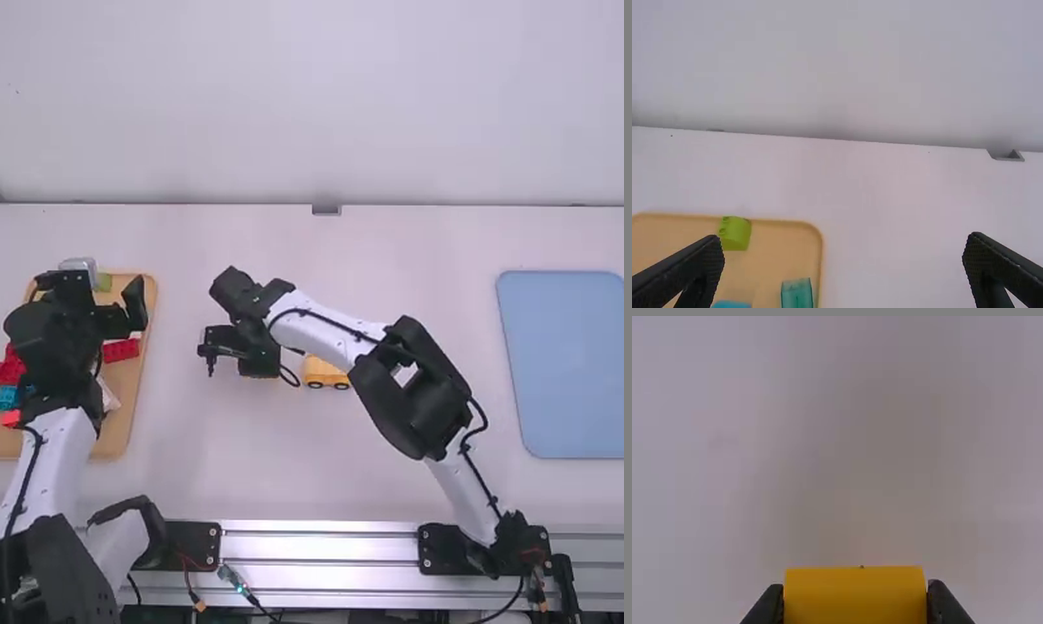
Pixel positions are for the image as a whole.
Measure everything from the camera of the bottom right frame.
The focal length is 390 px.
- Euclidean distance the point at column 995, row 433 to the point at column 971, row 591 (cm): 5.9
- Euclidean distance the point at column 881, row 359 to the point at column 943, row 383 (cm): 2.2
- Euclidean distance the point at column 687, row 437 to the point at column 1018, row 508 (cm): 11.6
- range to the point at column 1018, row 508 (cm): 13.6
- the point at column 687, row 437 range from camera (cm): 13.1
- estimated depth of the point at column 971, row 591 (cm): 14.2
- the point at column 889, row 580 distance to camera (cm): 8.9
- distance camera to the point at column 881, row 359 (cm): 12.6
